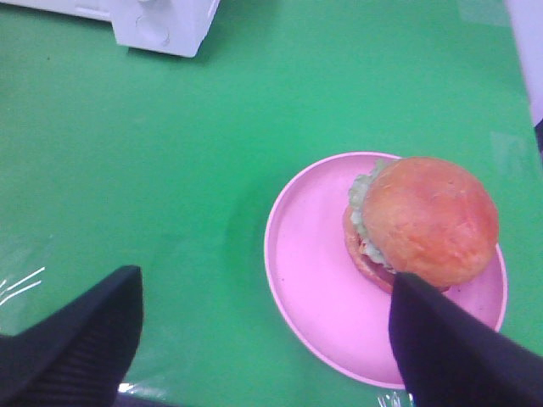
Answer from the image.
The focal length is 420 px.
- Using depth, how far is the spot at <451, 224> from the spot at <185, 48>?
[A] 156.6 centimeters [B] 15.2 centimeters [C] 71.9 centimeters [D] 33.1 centimeters
- [D]
- Estimate the distance from the camera to the spot at <337, 341>.
[A] 53.8 centimeters [B] 34.8 centimeters [C] 128.7 centimeters [D] 83.2 centimeters
- [B]
- The spot at <166, 237> vs the spot at <451, 224>: is the first one nearer the camera?
[A] Yes [B] No
- [B]
- Along the viewing direction, how far away is the spot at <135, 211>?
[A] 39.5 centimeters [B] 10.8 centimeters [C] 20.6 centimeters [D] 5.6 centimeters
- [A]
